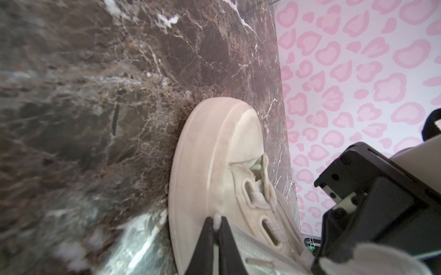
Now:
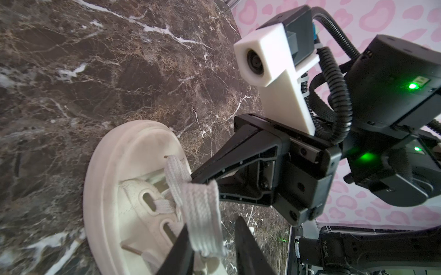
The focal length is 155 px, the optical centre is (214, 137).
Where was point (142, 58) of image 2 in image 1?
[218, 29]
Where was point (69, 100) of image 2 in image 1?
[163, 54]
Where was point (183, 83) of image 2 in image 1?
[241, 69]
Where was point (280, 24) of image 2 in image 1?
moved
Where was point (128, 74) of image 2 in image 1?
[207, 43]
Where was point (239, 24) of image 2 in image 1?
[276, 24]
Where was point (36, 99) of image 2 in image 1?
[136, 41]
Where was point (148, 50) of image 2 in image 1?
[222, 22]
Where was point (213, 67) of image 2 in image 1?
[259, 60]
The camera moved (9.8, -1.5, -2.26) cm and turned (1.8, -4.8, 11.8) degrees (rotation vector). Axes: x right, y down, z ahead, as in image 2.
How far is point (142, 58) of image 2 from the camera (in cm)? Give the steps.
In image 1: (218, 29)
Lens distortion: small, but non-square pixels can throw off triangulation
Depth by eye: about 22.0 cm
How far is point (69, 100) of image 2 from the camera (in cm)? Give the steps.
In image 1: (163, 54)
Lens distortion: small, but non-square pixels can throw off triangulation
Depth by eye: about 14.8 cm
